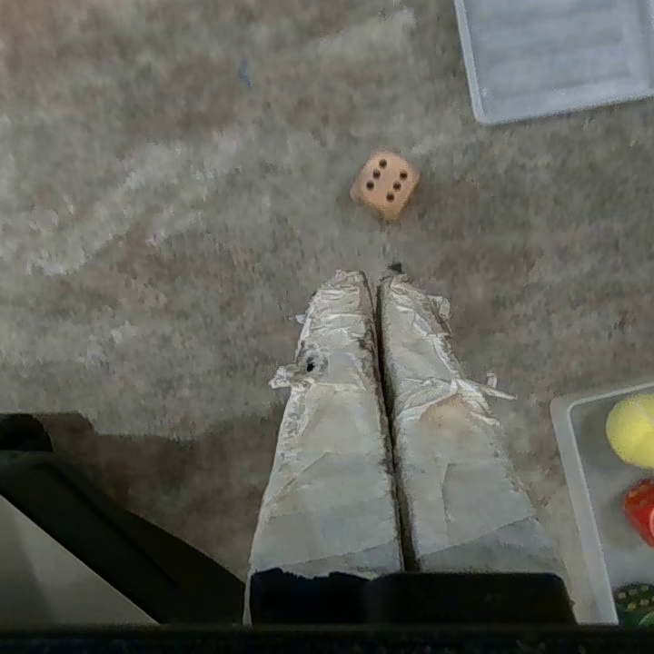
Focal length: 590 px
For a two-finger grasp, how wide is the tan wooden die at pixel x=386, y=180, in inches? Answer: 1.9 inches, roughly.
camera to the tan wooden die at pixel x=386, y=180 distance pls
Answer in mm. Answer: Estimated at 514 millimeters.
